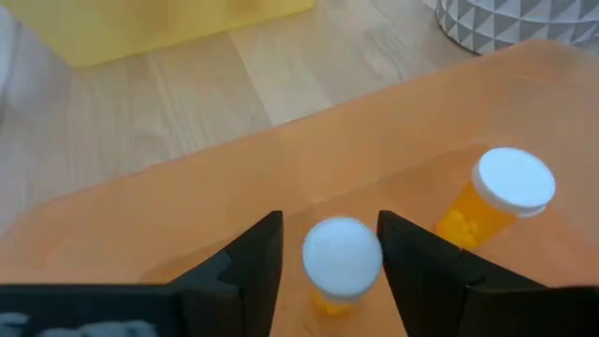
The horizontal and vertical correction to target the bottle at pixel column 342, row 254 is 3 mm right and 6 mm down.
